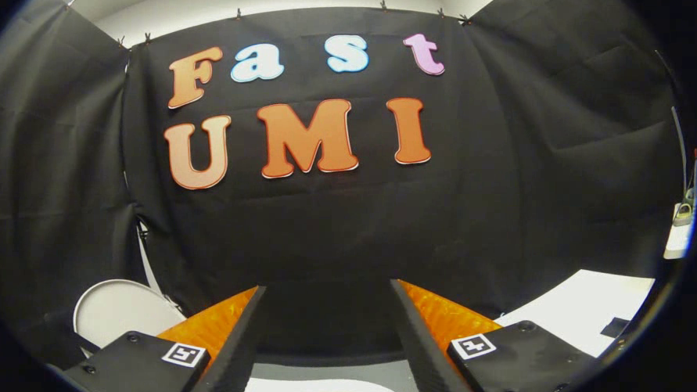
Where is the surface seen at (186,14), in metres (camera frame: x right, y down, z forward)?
(-0.973, -1.287, 0.934)

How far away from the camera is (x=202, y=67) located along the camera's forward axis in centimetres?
93.9

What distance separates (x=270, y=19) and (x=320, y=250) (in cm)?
132.9

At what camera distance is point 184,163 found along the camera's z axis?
0.983 metres

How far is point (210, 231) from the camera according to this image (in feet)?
3.358

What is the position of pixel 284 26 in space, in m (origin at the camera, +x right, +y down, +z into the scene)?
(-0.297, -0.959, 0.969)

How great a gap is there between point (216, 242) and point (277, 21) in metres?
1.281

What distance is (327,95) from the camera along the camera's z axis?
40.01 inches

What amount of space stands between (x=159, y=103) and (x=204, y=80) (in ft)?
0.901

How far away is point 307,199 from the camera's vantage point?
3.427ft

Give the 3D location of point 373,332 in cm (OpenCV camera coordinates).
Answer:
(14.3, 80.7, 114.8)

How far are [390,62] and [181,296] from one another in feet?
5.834

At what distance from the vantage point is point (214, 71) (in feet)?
3.132

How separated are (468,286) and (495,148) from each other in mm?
815

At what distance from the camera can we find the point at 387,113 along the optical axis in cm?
105.4

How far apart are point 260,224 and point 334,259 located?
0.364 m

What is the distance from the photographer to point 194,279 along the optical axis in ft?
3.597

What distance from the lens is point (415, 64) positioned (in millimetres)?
1068
